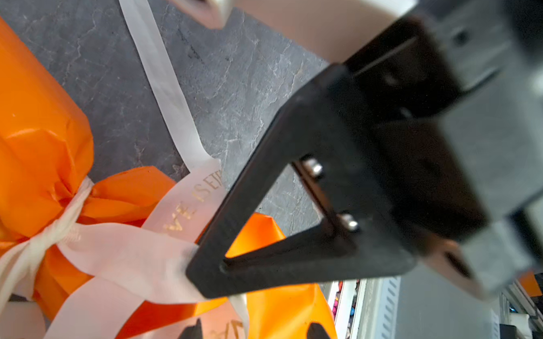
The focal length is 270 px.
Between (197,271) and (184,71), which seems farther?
(184,71)

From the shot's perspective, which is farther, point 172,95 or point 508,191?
point 172,95

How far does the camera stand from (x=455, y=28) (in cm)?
5.7

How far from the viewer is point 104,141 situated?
0.19 meters

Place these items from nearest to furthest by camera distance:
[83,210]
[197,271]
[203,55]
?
[197,271] → [83,210] → [203,55]

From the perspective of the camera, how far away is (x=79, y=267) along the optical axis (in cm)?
10.7

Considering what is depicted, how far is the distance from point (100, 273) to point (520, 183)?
5.39 inches

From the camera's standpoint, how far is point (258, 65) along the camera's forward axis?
31.0cm

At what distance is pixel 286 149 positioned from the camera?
0.283ft

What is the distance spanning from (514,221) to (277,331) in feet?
0.41

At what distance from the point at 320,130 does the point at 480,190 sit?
0.04 meters

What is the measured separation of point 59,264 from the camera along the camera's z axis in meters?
0.11

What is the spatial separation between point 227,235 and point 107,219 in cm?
7.0

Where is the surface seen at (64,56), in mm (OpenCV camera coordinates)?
(-144, -73, 182)

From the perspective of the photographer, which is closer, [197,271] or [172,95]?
[197,271]

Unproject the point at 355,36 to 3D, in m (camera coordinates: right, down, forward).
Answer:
(0.025, -0.038, 0.090)

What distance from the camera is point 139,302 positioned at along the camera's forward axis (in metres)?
0.10

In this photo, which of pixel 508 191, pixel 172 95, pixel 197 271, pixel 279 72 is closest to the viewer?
pixel 508 191

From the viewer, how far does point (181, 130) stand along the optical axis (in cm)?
22.7

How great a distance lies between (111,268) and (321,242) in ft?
0.28

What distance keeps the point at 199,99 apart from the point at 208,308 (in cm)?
18.2

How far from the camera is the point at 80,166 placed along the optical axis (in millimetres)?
130

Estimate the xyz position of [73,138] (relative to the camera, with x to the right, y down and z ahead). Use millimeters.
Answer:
(-95, -14, 124)
